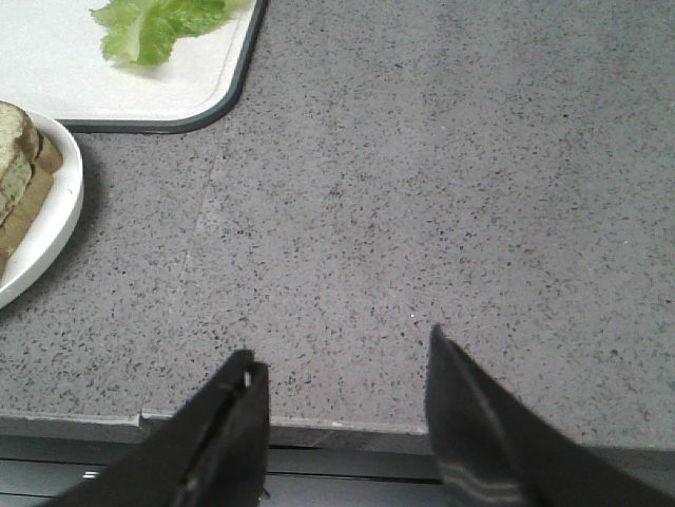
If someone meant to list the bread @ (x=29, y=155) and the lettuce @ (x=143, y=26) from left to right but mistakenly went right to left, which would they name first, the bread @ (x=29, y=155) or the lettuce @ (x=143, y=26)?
The lettuce.
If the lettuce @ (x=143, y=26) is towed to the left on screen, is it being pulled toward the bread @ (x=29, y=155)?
Yes.
